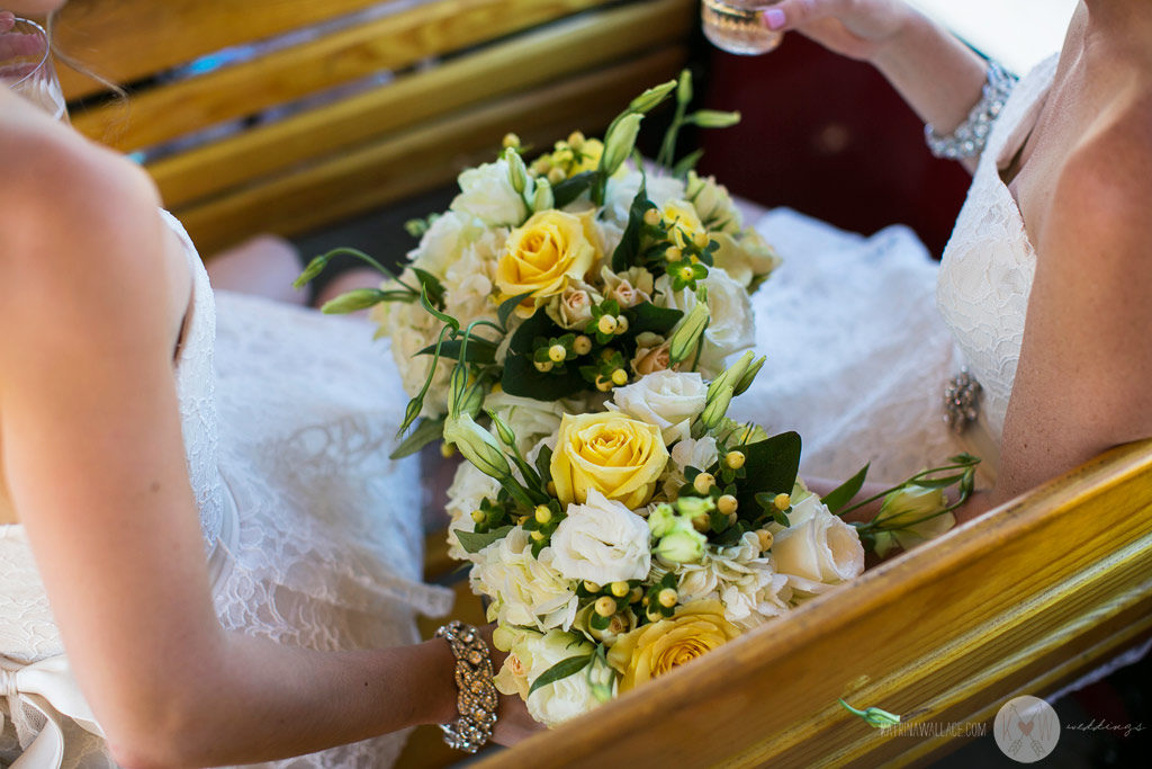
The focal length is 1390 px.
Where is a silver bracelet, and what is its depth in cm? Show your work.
Location: (470, 688)
Endpoints: (465, 624), (475, 752)
Apparent size = sqrt((475 - 465)^2 + (752 - 624)^2) = 128 px
Actual size ≈ 7.9 cm
Distance from the camera = focal length * actual size / apparent size = 1390 * 7.9 / 128 = 85.8 cm
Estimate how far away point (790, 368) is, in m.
1.08
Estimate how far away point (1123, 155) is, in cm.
75.3
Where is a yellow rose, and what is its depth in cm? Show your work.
Location: (669, 642)
Endpoints: (614, 668), (723, 618)
Apparent size = sqrt((723 - 614)^2 + (668 - 618)^2) = 120 px
Actual size ≈ 6.5 cm
Distance from the camera = focal length * actual size / apparent size = 1390 * 6.5 / 120 = 75.3 cm
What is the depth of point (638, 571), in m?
0.74
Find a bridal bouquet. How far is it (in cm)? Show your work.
Location: (653, 533)
Endpoints: (459, 556), (970, 486)
Apparent size = sqrt((970 - 459)^2 + (556 - 486)^2) = 516 px
Actual size ≈ 28.6 cm
Distance from the camera = focal length * actual size / apparent size = 1390 * 28.6 / 516 = 77.0 cm
